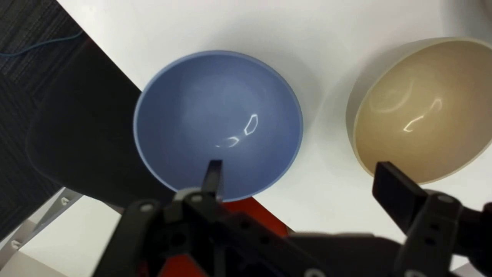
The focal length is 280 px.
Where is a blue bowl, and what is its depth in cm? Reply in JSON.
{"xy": [215, 111], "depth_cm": 31.4}
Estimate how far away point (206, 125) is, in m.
0.318
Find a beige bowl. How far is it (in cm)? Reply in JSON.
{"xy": [430, 107], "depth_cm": 31.3}
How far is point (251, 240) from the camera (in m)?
0.084
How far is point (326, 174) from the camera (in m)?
0.375
